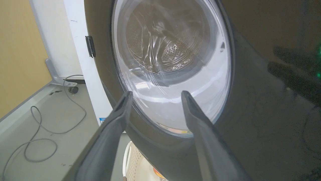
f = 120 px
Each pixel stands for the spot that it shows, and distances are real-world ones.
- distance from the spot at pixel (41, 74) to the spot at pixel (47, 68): 2.7 in
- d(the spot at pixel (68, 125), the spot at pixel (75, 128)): 2.3 in
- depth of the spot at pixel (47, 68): 35.1 in
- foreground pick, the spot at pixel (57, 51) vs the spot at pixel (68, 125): The spot at pixel (68, 125)
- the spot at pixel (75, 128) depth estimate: 26.8 in
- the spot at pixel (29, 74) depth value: 30.0 in
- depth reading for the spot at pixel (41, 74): 33.2 in
